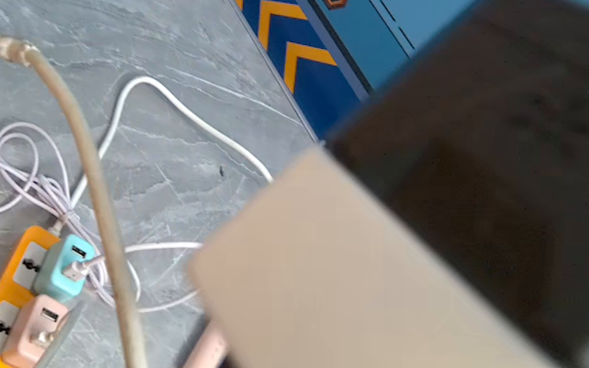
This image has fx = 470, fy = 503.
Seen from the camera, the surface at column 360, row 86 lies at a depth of 0.75 metres.
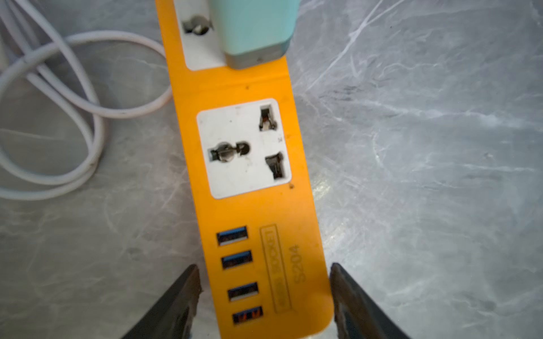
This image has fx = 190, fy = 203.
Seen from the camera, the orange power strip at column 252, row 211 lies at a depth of 0.08 metres.
